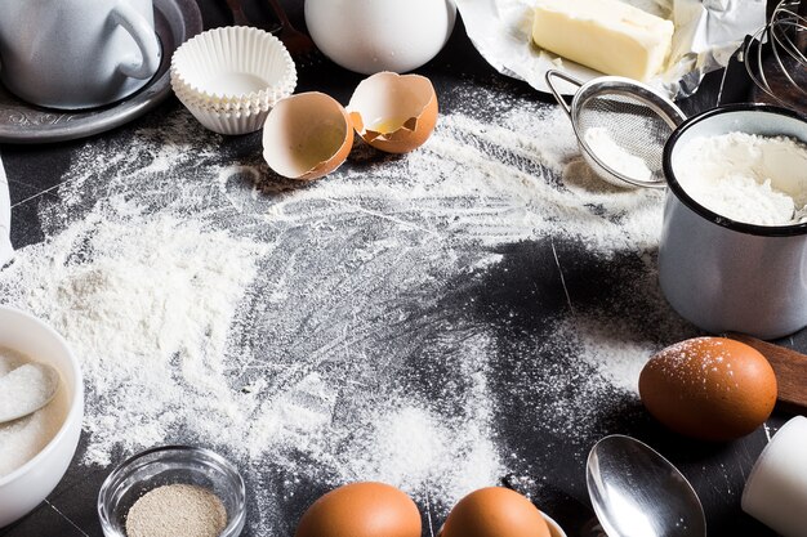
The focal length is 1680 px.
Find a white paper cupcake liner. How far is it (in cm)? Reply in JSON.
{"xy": [232, 70], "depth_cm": 84.6}
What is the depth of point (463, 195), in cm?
80.3
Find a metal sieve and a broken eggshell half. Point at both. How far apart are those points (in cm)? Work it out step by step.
Metal sieve: pixel (620, 126), depth ≈ 82.6 cm
Broken eggshell half: pixel (393, 111), depth ≈ 82.9 cm
Offset across the image ≈ 11.2 cm
Depth offset = 82.9 - 82.6 = 0.3 cm
Straight-line distance = √(offset across the image² + depth offset²) = √(11.2² + 0.3²) = 11.2 cm
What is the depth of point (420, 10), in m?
0.831
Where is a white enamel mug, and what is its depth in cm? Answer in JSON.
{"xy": [731, 249], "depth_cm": 70.6}
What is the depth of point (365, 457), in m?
0.702
